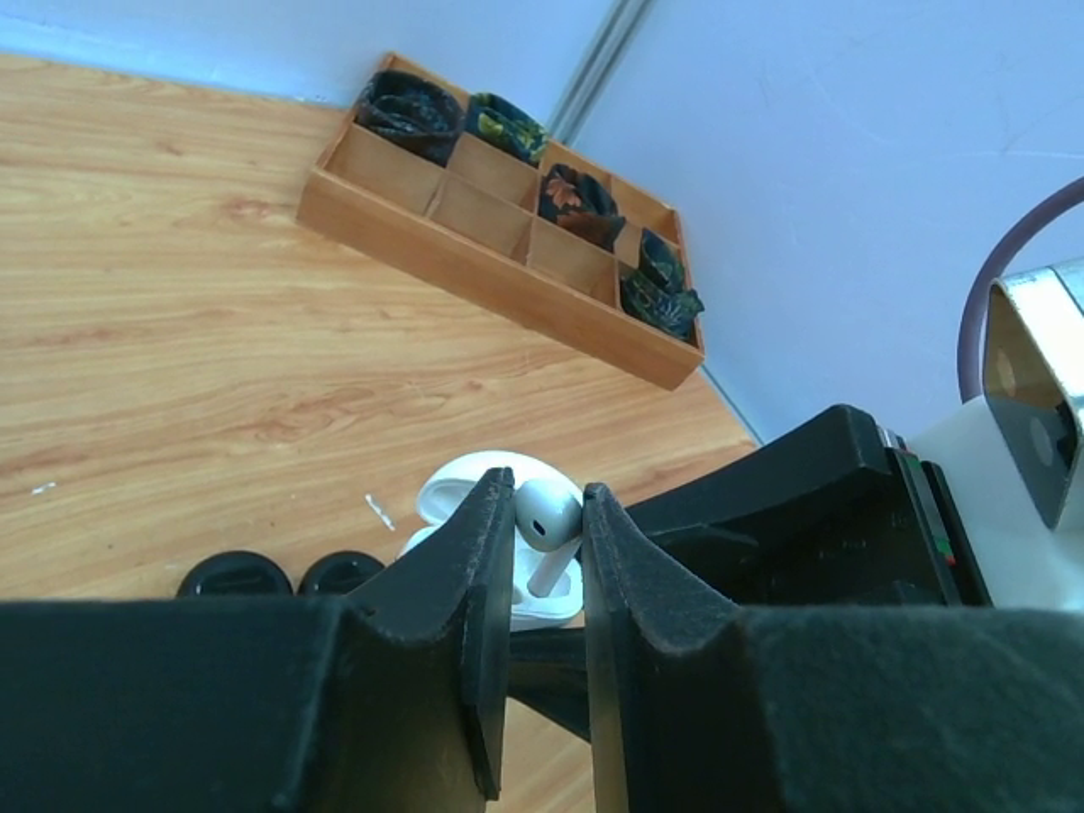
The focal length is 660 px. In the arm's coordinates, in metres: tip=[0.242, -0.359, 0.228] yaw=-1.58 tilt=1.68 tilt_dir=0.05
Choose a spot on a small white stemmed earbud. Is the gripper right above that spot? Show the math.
Small white stemmed earbud: pixel (547, 508)
Where the gripper would land: (549, 494)
Error right in the image ~ -0.001 m
Error up in the image ~ -0.007 m
Image right, in the arm's axes = (cos(yaw), sin(yaw)) = (cos(-1.58), sin(-1.58)) = (-0.009, -1.000)
Image up, in the arm's axes = (-sin(yaw), cos(yaw)) = (1.000, -0.009)
Move = error right * image right + error up * image up = -0.001 * (-0.009, -1.000) + (-0.007) * (1.000, -0.009) = (-0.007, 0.001) m
Target = tip + move = (0.242, -0.359) + (-0.007, 0.001) = (0.235, -0.358) m
Distance to move = sqrt((-0.007)**2 + 0.001**2) = 0.007 m
Lined up (within 0.02 m)? 0.007 < 0.02, so yes
